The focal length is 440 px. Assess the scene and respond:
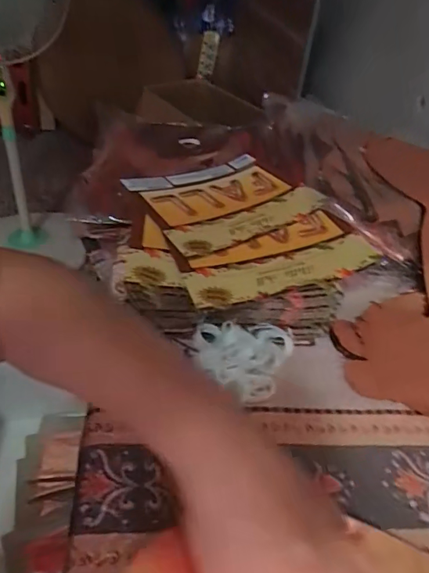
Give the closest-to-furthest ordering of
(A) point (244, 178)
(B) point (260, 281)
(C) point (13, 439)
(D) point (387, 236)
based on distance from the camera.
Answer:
(B) point (260, 281), (D) point (387, 236), (A) point (244, 178), (C) point (13, 439)

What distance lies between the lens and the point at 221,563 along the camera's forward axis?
0.752ft

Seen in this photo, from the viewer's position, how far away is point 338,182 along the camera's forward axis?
0.51m

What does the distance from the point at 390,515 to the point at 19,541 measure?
0.85 m

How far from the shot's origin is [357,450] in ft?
1.22

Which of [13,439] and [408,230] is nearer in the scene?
[408,230]

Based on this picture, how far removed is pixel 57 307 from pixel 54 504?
0.82 metres

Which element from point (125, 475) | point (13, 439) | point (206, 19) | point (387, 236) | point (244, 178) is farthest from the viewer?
point (206, 19)

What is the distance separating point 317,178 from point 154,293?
0.852ft

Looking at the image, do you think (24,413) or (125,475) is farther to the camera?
(24,413)

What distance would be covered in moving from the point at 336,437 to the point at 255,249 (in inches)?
7.37

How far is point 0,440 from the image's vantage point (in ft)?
3.44

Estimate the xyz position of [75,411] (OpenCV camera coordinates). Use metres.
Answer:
(-0.331, 0.296, 1.088)

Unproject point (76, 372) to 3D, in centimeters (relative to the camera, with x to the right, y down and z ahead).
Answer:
(-9.4, 5.8, 30.8)

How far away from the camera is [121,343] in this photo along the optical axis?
0.30m

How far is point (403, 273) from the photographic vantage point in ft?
1.71

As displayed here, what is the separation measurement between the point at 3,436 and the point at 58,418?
123 mm

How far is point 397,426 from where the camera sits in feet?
1.27

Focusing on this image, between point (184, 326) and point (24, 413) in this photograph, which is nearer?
point (184, 326)

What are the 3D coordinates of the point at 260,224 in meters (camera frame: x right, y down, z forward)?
(0.050, -0.068, 0.474)

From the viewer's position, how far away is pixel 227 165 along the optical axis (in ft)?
1.85

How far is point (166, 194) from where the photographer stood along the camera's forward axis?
504 millimetres

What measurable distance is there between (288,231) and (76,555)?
33.2cm
